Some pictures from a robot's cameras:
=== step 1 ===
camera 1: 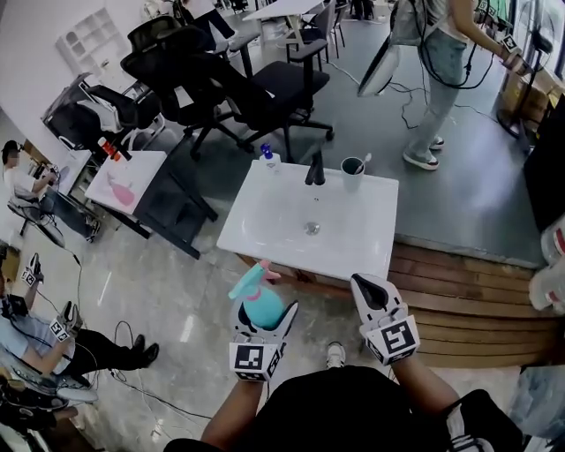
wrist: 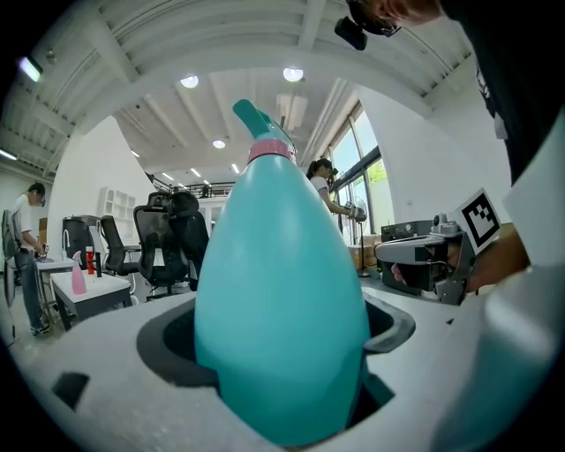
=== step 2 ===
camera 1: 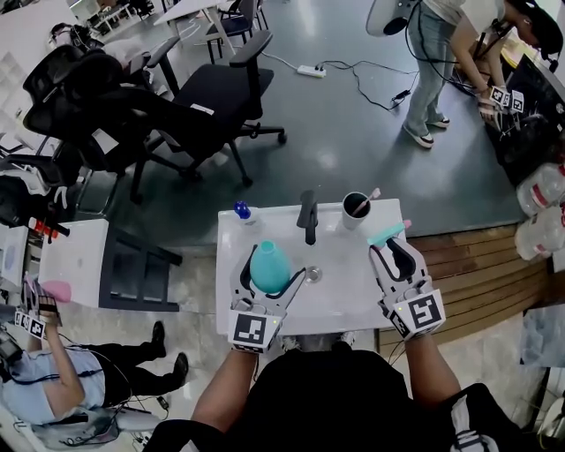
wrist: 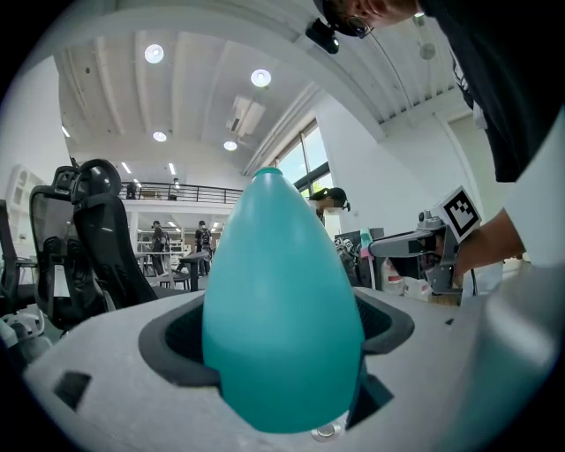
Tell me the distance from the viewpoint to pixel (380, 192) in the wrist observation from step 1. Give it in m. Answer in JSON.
{"answer_m": 2.9}

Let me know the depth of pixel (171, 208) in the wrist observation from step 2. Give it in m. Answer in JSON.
{"answer_m": 4.3}

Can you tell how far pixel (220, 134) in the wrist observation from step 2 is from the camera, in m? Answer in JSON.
{"answer_m": 4.7}

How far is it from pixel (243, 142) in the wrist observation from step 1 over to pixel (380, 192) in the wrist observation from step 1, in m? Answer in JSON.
{"answer_m": 6.5}

